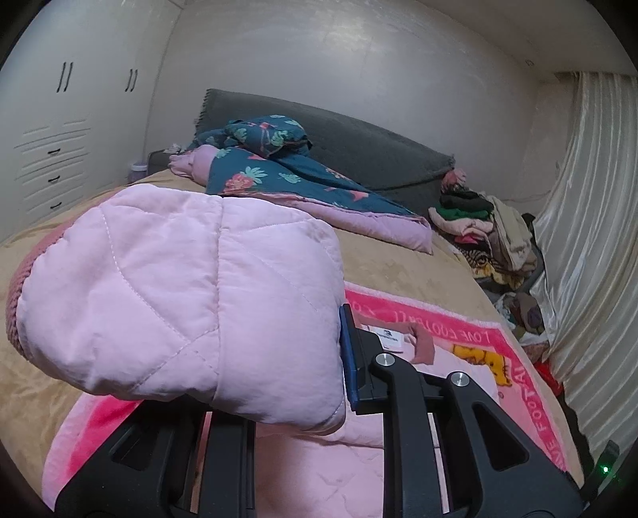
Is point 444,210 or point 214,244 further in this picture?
point 444,210

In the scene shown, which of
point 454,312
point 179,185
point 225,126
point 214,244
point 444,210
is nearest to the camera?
point 214,244

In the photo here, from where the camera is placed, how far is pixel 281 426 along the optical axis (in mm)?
64

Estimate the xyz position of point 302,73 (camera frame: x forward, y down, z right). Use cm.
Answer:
(170.4, -155.6, -14.4)

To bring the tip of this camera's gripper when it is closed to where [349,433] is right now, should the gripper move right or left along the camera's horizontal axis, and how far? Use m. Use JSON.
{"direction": "right", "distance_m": 0.039}

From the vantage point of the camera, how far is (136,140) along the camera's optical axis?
5.898 feet

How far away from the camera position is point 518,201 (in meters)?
1.736

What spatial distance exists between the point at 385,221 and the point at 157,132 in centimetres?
234.9

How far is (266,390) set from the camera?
62 millimetres

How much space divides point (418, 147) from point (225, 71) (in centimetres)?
188.6

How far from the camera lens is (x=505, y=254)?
1394mm

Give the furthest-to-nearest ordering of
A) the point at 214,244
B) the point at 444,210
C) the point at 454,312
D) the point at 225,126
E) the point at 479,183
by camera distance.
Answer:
the point at 479,183 > the point at 444,210 > the point at 225,126 > the point at 454,312 > the point at 214,244

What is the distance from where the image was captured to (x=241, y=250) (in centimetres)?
9.3

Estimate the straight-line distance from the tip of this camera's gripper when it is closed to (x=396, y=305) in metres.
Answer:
0.604

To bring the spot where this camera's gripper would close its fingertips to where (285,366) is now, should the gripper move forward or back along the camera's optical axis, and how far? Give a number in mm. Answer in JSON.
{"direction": "back", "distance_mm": 62}

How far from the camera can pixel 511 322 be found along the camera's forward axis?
4.084 ft

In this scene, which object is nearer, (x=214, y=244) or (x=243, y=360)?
(x=243, y=360)

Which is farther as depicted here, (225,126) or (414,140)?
(414,140)

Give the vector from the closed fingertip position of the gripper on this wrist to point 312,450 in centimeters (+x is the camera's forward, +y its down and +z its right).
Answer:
(12.3, 23.1, -0.9)

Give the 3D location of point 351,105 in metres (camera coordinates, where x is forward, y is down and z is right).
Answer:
(1.812, -1.269, 0.273)

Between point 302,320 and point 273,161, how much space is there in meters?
1.366

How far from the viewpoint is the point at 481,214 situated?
1.522 metres

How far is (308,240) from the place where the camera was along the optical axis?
116 mm

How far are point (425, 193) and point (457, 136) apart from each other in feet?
2.395

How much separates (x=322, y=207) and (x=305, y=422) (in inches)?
44.22

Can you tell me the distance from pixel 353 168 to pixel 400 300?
4.473 ft

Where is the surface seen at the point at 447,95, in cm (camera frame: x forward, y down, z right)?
(170.9, -147.8, 120.2)
